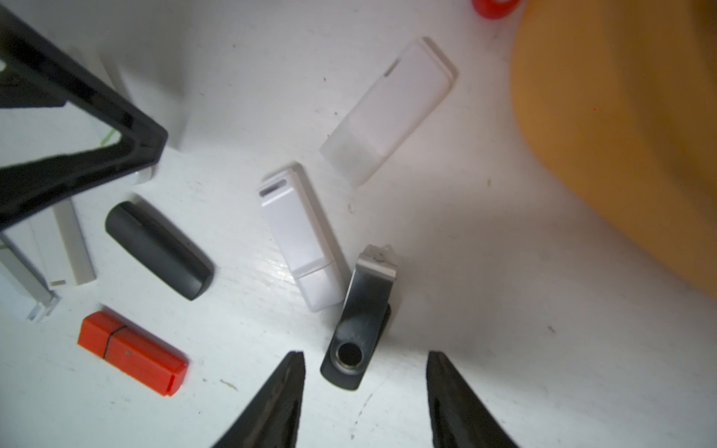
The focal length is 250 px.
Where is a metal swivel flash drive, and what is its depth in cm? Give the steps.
Position in the image: (361, 314)
Edges: (339, 387), (387, 249)
Apparent size = √((387 − 339)² + (387 − 249)²) = 146 px
True size ≈ 5.9 cm
Distance = focal length × true size ÷ apparent size = 250 × 5.9 ÷ 146 = 10.1 cm
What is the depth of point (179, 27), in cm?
9.8
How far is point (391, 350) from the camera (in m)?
0.113
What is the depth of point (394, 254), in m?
0.105
